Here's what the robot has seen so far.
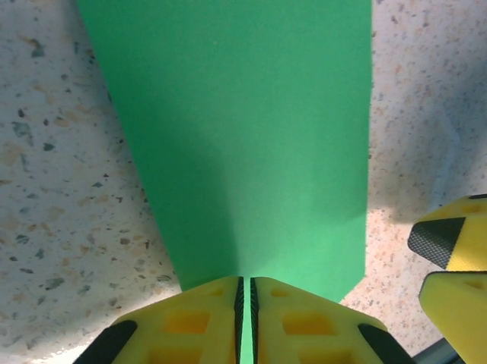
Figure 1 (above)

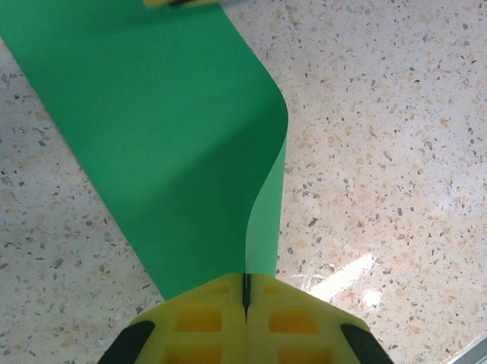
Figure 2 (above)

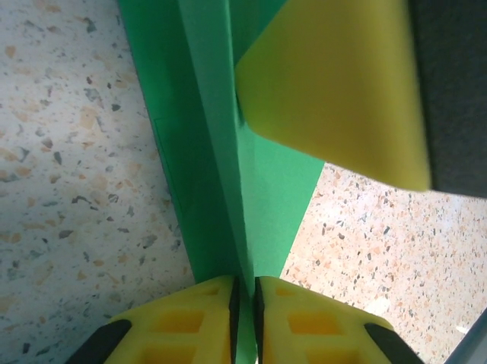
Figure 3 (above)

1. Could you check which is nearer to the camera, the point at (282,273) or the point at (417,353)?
The point at (282,273).
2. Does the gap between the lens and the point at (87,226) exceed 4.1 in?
No.
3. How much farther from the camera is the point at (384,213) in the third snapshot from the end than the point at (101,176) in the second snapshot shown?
0.8 in.
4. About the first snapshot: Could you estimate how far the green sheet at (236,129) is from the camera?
3.7 in.
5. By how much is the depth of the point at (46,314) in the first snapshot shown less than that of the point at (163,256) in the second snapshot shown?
2.0 in.
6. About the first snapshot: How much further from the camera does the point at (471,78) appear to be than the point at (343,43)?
2.0 in.
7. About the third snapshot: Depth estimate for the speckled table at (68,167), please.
2.9 in.
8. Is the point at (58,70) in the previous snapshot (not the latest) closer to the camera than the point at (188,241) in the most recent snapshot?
No.
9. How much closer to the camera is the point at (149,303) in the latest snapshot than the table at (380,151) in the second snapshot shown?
3.4 in.
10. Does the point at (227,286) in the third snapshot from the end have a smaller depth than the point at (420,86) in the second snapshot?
Yes.
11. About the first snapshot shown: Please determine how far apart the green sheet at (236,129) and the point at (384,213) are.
4.0 in.
